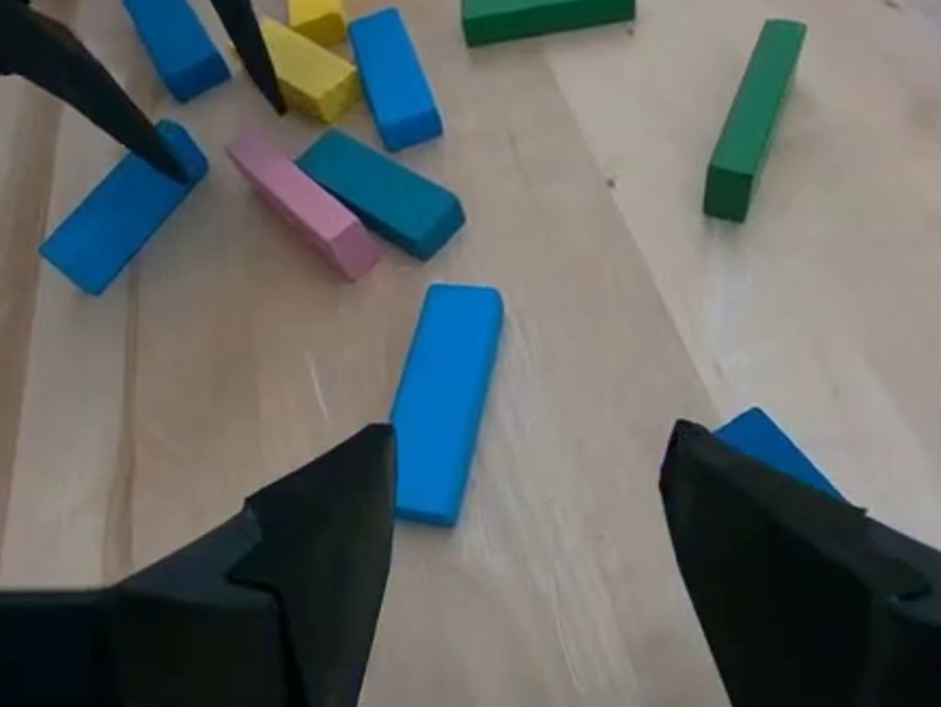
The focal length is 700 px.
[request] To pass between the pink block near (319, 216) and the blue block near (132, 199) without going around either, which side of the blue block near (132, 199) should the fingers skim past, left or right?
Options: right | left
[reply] right
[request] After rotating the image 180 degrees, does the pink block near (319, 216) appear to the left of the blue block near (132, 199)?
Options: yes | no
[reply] yes
